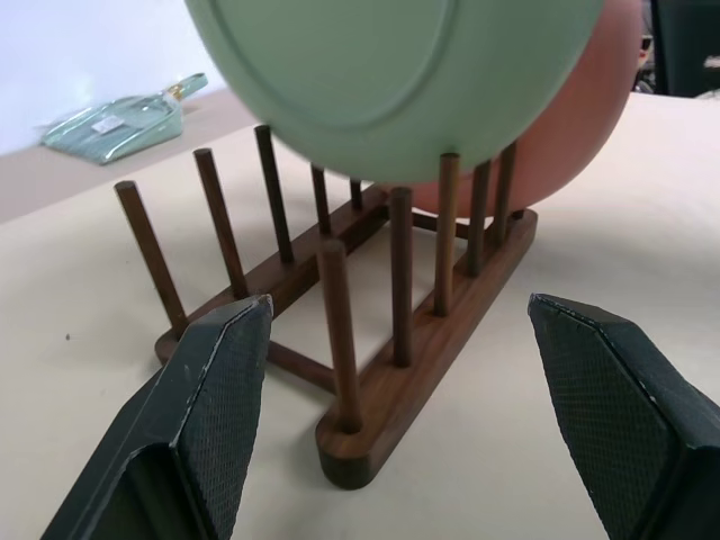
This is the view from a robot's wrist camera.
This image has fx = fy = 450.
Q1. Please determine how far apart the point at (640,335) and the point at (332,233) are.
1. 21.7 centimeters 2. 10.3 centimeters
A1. 1

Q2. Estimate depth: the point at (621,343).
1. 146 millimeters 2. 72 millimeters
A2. 2

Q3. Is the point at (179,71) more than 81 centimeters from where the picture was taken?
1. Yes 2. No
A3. 2

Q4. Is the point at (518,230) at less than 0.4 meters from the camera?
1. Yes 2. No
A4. 1

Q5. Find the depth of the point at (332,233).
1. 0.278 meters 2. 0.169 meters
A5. 1

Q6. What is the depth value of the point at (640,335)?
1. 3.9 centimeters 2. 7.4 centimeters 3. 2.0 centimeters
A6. 2

